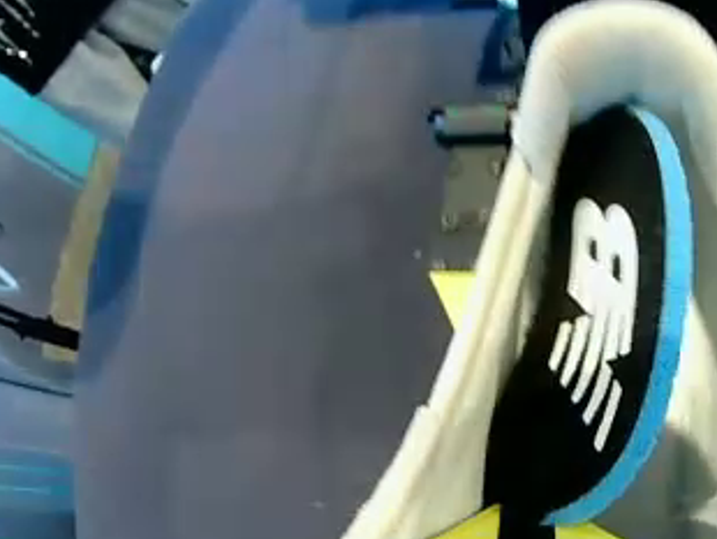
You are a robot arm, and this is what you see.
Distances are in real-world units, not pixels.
The distance from the spot at (165, 213) to the spot at (500, 114) is 24.4 cm.
Looking through the camera, the spot at (165, 213) is about 31.9 cm away.
The spot at (202, 10) and the spot at (426, 505) sit about 49.8 cm from each other.
